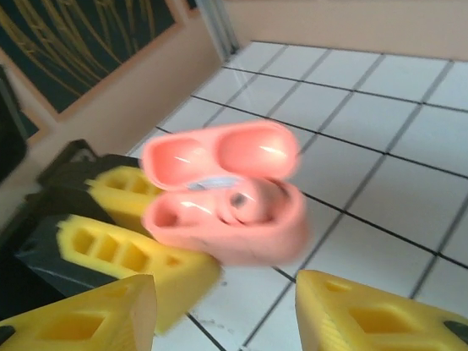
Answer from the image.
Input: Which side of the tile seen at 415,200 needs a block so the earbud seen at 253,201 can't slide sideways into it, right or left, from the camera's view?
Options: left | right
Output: left
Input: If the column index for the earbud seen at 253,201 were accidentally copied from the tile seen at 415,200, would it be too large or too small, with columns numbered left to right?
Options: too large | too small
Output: too large
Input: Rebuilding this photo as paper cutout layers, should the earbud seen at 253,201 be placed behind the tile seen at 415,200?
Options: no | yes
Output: no
